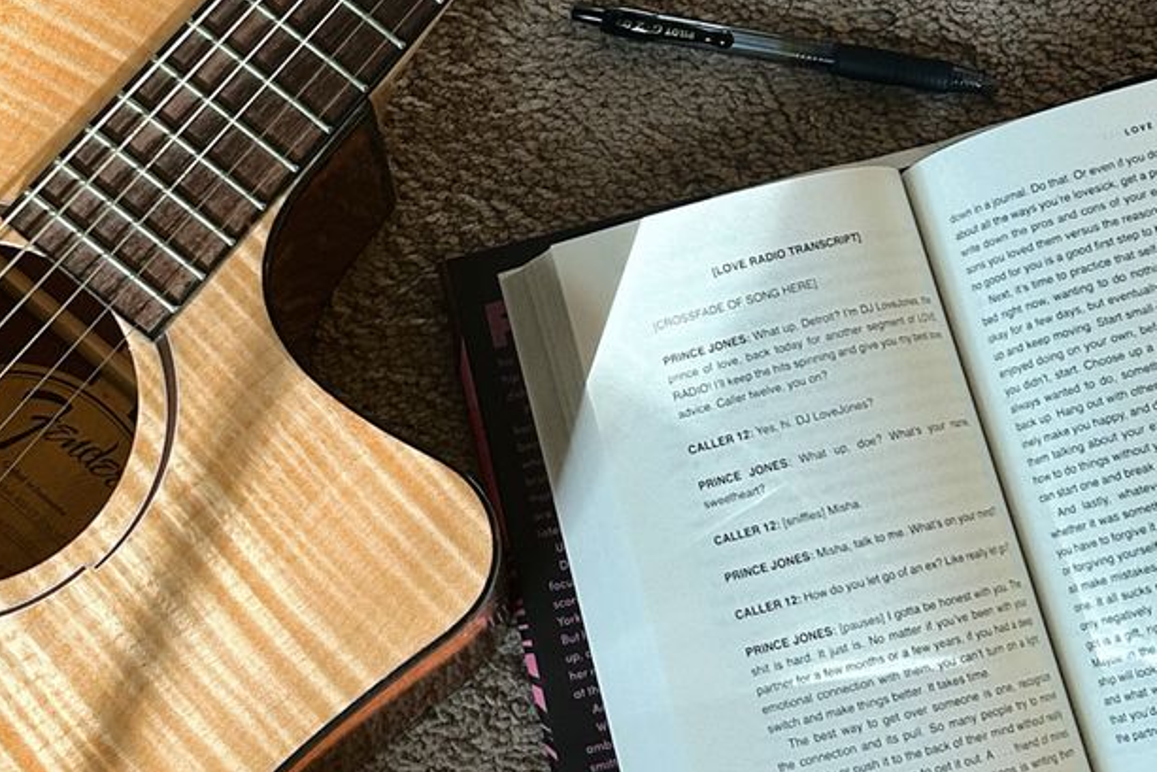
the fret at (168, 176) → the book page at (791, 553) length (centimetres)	21.0
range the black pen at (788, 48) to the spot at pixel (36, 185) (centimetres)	24.8
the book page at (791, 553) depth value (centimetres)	68.9
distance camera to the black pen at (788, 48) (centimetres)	75.7
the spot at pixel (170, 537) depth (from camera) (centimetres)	63.1
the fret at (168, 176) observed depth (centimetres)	65.8
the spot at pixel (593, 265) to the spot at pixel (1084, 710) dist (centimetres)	19.2
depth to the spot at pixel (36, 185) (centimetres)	65.5
